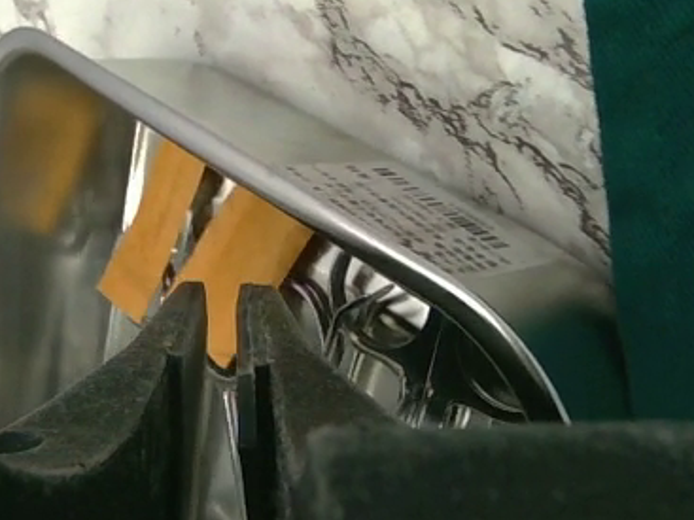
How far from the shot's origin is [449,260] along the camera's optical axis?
0.104 metres

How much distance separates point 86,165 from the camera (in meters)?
0.203

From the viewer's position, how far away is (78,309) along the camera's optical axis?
23.2 cm

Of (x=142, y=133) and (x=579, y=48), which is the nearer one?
(x=579, y=48)

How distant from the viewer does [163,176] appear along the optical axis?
0.189m

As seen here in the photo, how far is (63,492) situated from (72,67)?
4.51 inches

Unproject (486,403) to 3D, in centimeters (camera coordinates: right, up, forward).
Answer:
(2.5, -2.6, 14.4)

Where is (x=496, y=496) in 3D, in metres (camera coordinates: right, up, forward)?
(0.006, -0.010, 0.034)

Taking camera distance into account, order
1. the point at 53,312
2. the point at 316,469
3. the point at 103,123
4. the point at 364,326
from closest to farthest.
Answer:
the point at 316,469 < the point at 364,326 < the point at 103,123 < the point at 53,312

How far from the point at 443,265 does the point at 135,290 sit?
0.386ft

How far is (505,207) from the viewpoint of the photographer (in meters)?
0.136

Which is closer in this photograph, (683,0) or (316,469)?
(316,469)

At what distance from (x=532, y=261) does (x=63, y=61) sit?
0.096 metres

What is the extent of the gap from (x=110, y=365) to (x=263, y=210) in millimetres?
71

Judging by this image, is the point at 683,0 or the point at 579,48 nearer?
the point at 683,0

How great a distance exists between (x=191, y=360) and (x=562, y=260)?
61 millimetres

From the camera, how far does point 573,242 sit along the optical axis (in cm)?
12.9

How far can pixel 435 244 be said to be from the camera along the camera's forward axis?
4.23 inches

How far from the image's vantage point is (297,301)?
0.171 metres

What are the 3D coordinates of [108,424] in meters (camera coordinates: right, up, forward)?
(-0.025, -0.017, 0.078)

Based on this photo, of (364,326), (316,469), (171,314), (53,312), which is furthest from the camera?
(53,312)

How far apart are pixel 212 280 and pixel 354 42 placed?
0.063m

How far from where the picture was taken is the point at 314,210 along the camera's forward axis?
0.350 feet
